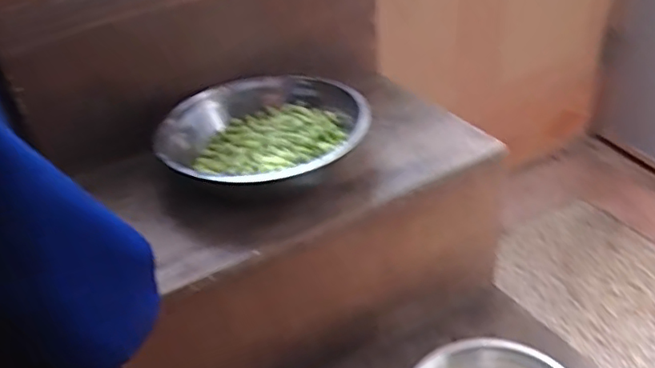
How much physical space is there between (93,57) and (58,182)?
248mm

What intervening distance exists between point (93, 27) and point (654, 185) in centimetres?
128.6

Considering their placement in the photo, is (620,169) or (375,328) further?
(620,169)

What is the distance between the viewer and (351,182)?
0.68 meters

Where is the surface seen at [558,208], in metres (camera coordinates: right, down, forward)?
(0.540, 0.057, 1.362)

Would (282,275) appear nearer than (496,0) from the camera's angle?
Yes

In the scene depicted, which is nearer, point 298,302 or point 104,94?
point 298,302

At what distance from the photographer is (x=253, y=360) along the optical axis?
2.217ft

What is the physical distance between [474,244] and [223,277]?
34.8 cm

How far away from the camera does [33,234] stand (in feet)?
1.85

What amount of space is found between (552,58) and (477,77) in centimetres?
18.5

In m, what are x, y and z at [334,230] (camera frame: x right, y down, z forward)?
(0.007, 0.051, 0.635)

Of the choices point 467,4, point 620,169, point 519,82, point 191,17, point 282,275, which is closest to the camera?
point 282,275

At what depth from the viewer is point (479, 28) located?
1236mm

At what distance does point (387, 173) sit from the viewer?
701mm

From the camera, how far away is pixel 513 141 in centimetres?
136.8

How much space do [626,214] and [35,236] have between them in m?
1.24

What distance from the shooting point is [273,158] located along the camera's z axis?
69.3 centimetres

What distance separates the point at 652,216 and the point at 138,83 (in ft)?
3.77

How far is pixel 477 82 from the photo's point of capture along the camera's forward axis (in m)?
1.29

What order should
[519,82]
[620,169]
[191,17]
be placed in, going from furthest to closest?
[620,169] → [519,82] → [191,17]

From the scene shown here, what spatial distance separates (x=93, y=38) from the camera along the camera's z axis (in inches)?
27.19

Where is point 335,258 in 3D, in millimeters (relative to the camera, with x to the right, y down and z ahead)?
(9, 83, 655)
